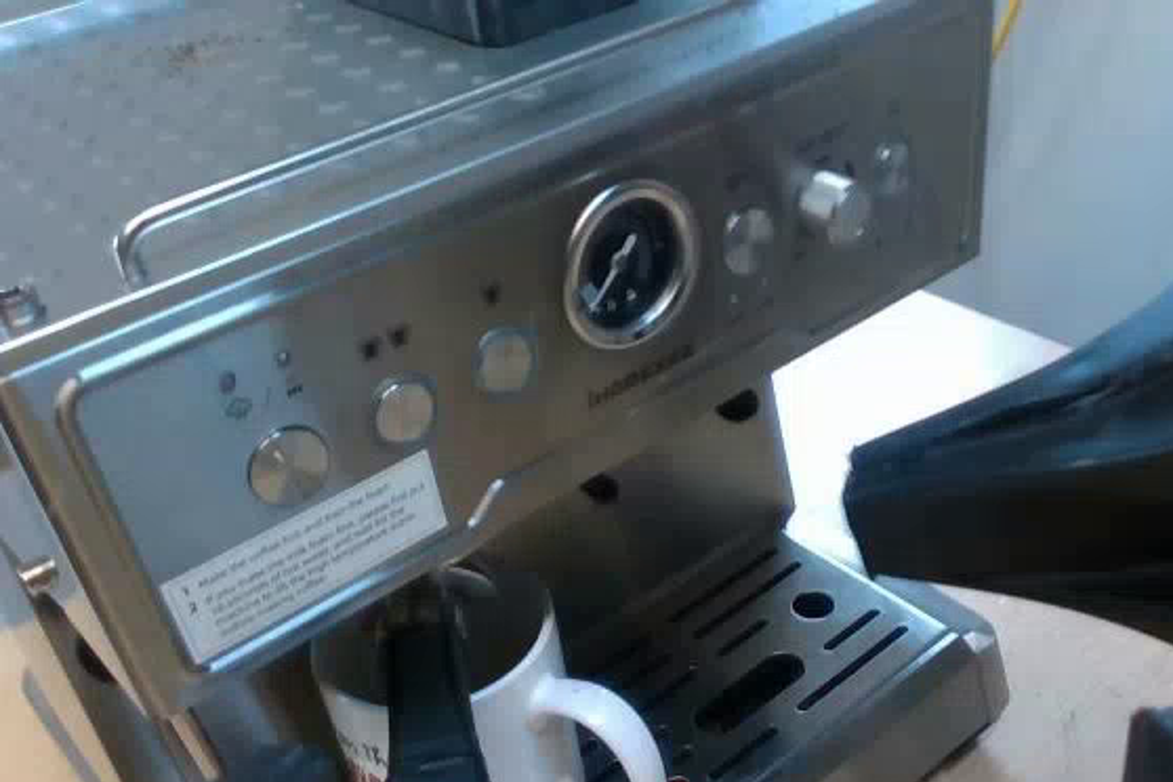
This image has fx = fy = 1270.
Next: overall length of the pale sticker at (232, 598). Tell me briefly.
I'd put the pale sticker at (232, 598) at 6.8cm.
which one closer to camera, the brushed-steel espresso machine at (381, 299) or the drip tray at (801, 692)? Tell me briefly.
The brushed-steel espresso machine.
